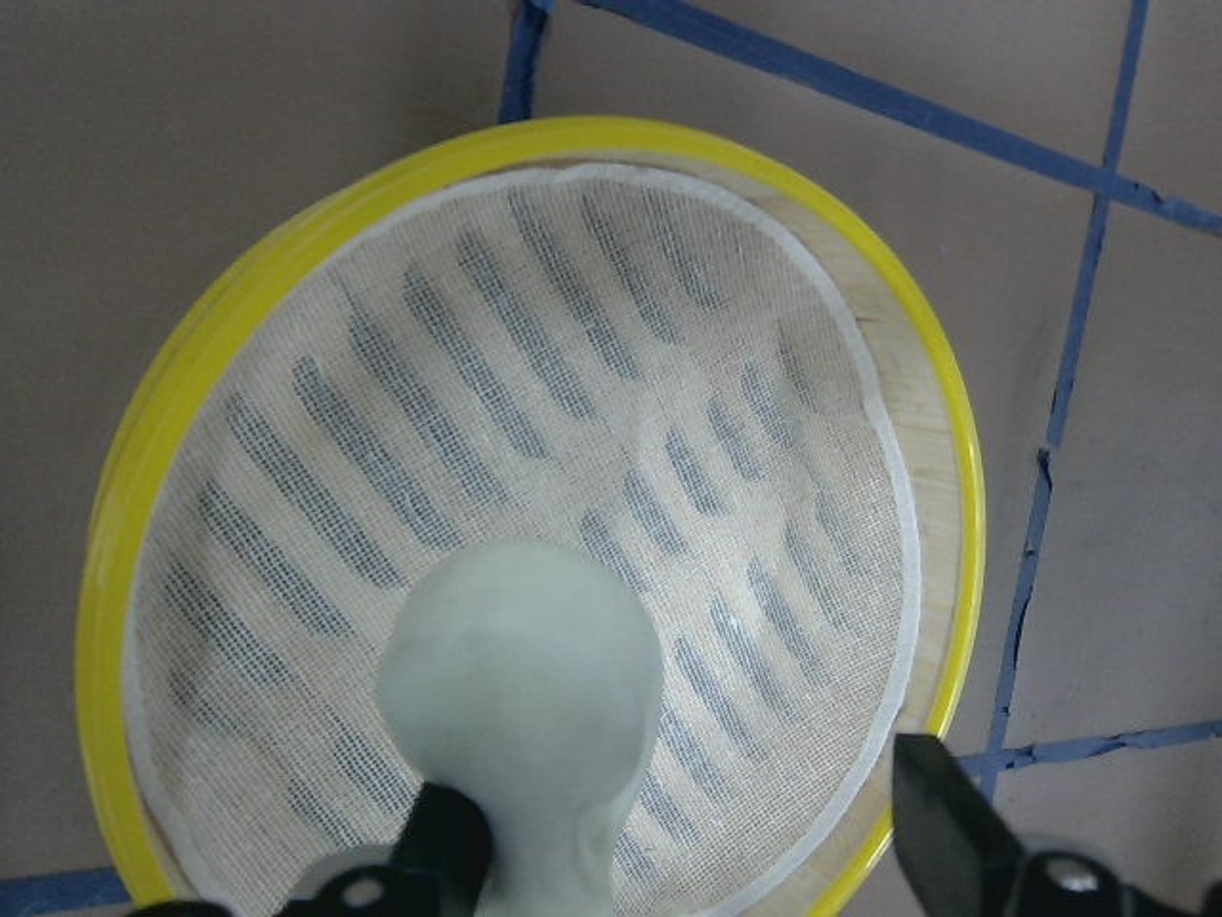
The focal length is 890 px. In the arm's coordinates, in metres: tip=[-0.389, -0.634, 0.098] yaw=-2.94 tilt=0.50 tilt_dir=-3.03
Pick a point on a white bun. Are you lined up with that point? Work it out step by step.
White bun: at (527, 717)
Where the gripper would land: (625, 731)
Error right in the image ≈ -0.022 m
Error up in the image ≈ 0.009 m
Image right, in the arm's axes = (cos(yaw), sin(yaw)) = (cos(-2.94), sin(-2.94)) = (-0.980, -0.200)
Image up, in the arm's axes = (-sin(yaw), cos(yaw)) = (0.200, -0.980)
Move = error right × image right + error up × image up = -0.022 × (-0.980, -0.200) + 0.009 × (0.200, -0.980) = (0.023, -0.004) m
Target = tip + move = (-0.389, -0.634) + (0.023, -0.004) = (-0.366, -0.638) m
Length of the move = √(0.023² + (-0.004)²) = 0.023 m
Lined up (within 0.02 m)? 0.023 ≥ 0.02, so no
